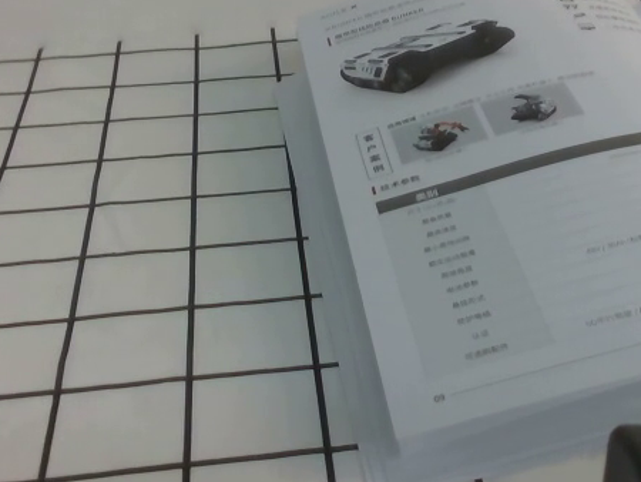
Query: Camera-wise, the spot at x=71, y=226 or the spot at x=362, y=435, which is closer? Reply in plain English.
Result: The spot at x=362, y=435 is closer.
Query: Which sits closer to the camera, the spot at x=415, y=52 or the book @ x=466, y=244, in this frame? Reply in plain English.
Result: The book @ x=466, y=244 is nearer the lens.
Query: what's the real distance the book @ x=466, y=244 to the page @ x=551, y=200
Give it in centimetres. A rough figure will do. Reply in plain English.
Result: Looks like 4 cm.
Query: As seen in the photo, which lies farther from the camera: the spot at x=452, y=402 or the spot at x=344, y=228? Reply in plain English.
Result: Looks like the spot at x=344, y=228.
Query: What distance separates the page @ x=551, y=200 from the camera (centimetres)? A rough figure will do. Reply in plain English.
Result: Around 34 cm.
